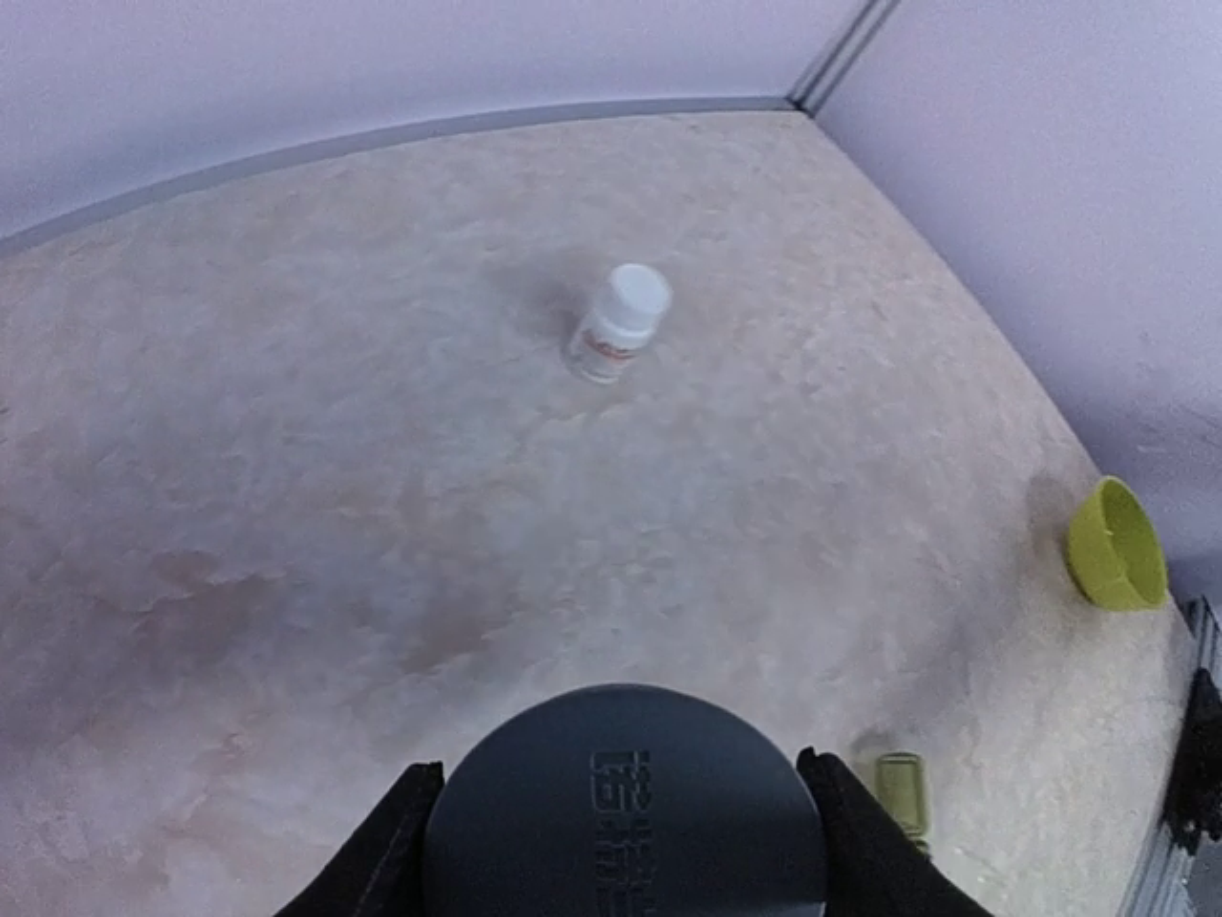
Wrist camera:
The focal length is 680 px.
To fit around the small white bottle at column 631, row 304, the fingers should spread 3.1 cm.
